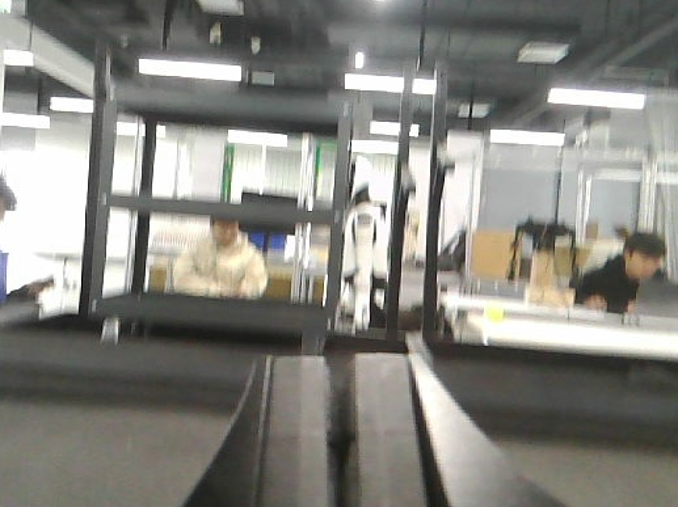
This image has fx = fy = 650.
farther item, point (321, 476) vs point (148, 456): point (148, 456)
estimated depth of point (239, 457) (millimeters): 85
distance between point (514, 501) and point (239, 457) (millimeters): 34
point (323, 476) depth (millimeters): 82
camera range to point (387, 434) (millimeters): 89
